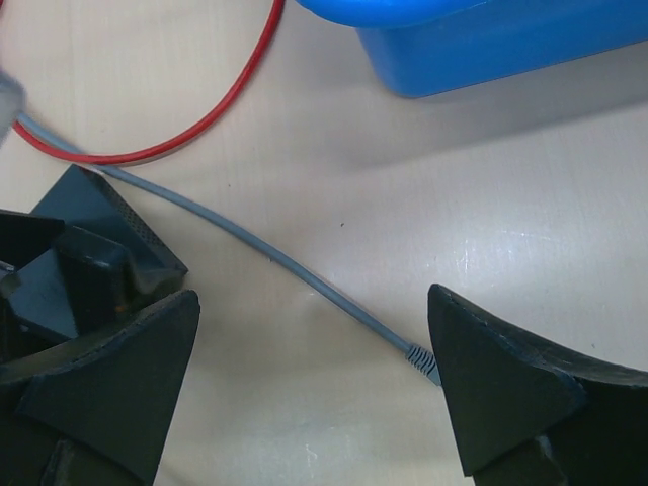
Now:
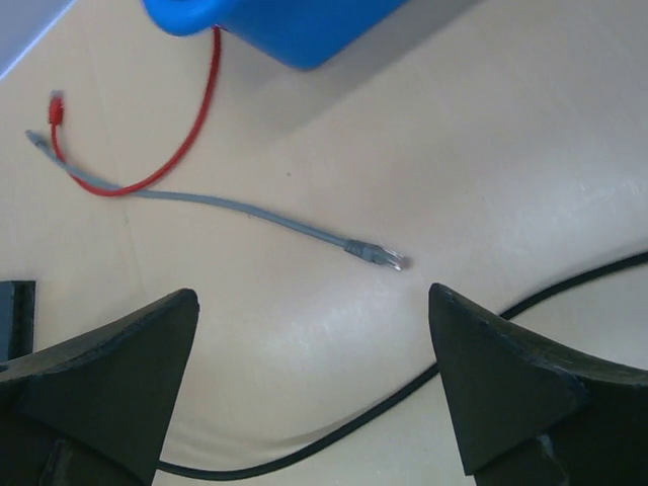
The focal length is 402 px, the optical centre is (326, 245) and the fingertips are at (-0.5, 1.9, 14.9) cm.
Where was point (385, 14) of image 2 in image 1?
[535, 68]
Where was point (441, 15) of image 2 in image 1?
[601, 98]
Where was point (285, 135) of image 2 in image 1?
[350, 169]
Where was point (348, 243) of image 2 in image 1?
[414, 350]
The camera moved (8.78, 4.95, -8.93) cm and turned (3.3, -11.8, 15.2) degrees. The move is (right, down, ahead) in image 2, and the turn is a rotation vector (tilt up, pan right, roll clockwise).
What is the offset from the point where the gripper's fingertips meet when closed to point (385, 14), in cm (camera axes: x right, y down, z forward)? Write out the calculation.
Match in image 1: (535, 68)
Lens distortion: small
With the camera's turn undone = (535, 68) rotated by (-3.3, 11.8, -15.2) degrees = (585, 10)
Disparity in x = 585 - 385 = 200 px
Pixels from centre = 585 - 326 = 259 px
Depth = (focal length × move right - pixels from centre × move ahead) / disparity = (402 × 8.78 - 259 × (-8.93)) / 200 = (3529.56 - (-2312.87)) / 200 = 5842.43 / 200 = 29.2 cm
Right of the camera ≈ 4.4 cm
Down from the camera ≈ -17.0 cm
From the fingertips = (right, down, depth) - fingertips = (4.4, -17.0, 29.2) - (-0.5, 1.9, 14.9) = (4.9, -18.9, 14.3) cm
Would the fingertips close on that exact spot? no
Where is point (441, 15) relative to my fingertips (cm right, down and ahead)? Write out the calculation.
Match in image 1: (601, 98)
Lens distortion: small
With the camera's turn undone = (601, 98) rotated by (-3.3, 11.8, -15.2) degrees = (676, 13)
Disparity in x = 676 - 441 = 235 px
Pixels from centre = 676 - 326 = 350 px
Depth = (focal length × move right - pixels from centre × move ahead) / disparity = (402 × 8.78 - 350 × (-8.93)) / 235 = (3529.56 - (-3125.5)) / 235 = 6655.06 / 235 = 28.3 cm
Right of the camera ≈ 8.3 cm
Down from the camera ≈ -16.4 cm
From the fingertips = (right, down, depth) - fingertips = (8.3, -16.4, 28.3) - (-0.5, 1.9, 14.9) = (8.8, -18.3, 13.4) cm
Would the fingertips close on that exact spot? no
